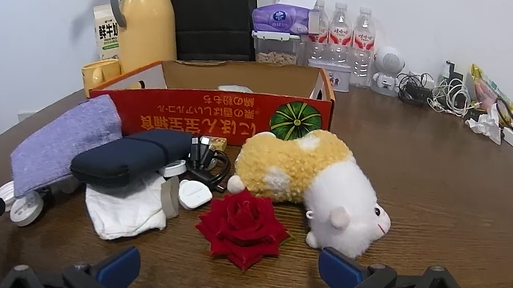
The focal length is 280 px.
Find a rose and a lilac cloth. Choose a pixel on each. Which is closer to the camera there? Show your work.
Rose: pixel (241, 227), depth ≈ 17.9 cm
Lilac cloth: pixel (40, 161), depth ≈ 22.1 cm
Comparison: 17.9 < 22.1
Closer: rose
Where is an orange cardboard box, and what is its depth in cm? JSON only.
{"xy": [171, 94], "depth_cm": 31.6}
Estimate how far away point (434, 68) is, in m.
0.573
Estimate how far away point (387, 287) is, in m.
0.073
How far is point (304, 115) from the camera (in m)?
0.291
